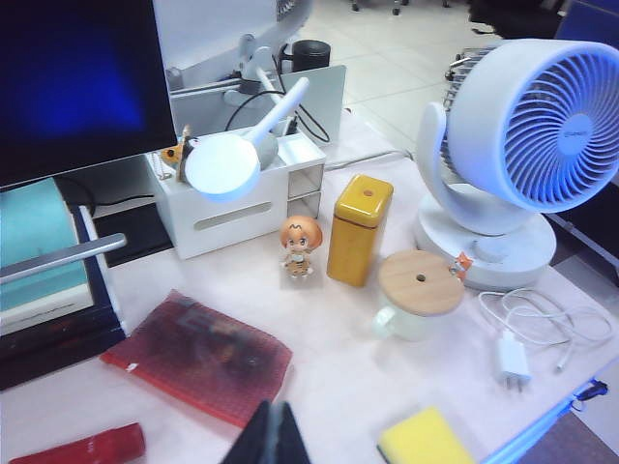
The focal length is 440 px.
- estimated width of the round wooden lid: 4 in
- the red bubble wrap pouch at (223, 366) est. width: 4 in
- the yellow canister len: 6 in
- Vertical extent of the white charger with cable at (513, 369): 1 in
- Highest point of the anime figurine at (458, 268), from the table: 4 in
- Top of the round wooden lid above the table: 3 in
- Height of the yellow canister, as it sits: 5 in
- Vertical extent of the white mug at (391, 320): 3 in
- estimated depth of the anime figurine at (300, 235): 23 in
